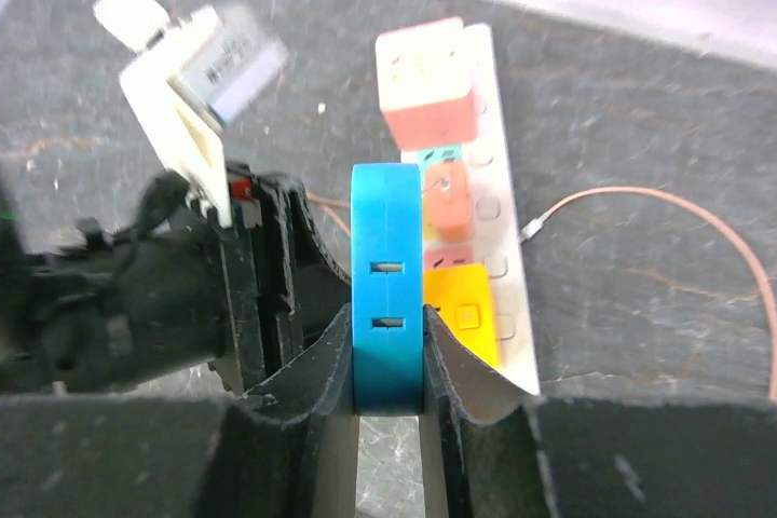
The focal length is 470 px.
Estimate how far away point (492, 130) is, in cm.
35.1
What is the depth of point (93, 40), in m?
0.511
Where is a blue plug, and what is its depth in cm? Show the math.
Pixel: (385, 231)
Edges: (387, 163), (387, 414)
Apparent size = 414 - 163 = 251 px
True size ~ 6.0 cm
Distance = focal length * true size / apparent size = 470 * 6.0 / 251 = 11.2 cm
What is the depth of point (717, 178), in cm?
32.9
